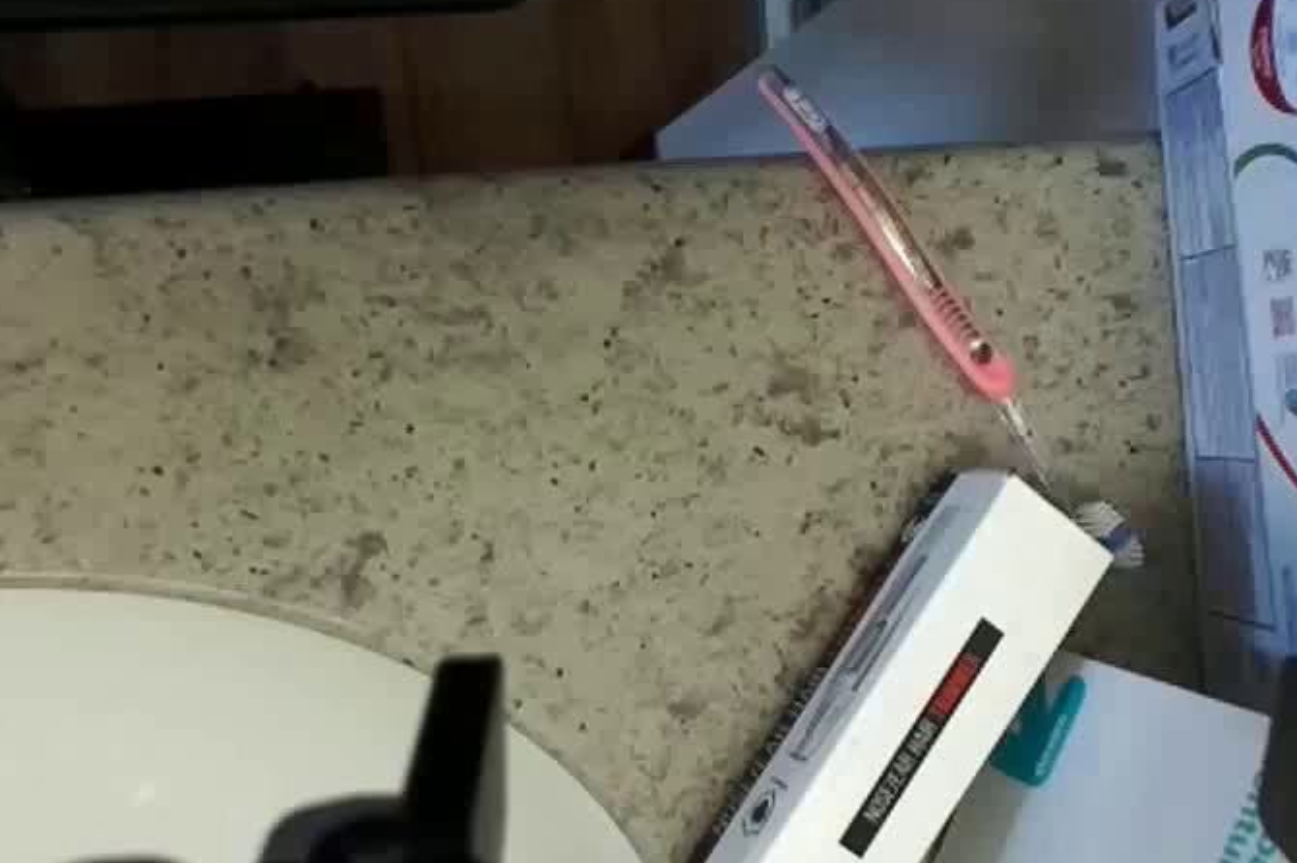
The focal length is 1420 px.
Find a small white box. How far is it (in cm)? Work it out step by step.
Position in the image: (901, 711)
Edge pixels: (813, 675), (973, 777)
Apparent span = √((973 − 813)² + (777 − 675)²) = 190 px
Physical span ≈ 5.6 cm
Depth = focal length × physical span ÷ apparent span = 1420 × 5.6 ÷ 190 = 41.9 cm
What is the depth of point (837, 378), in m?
0.440
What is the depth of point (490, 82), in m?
1.253
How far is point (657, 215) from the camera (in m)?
0.421
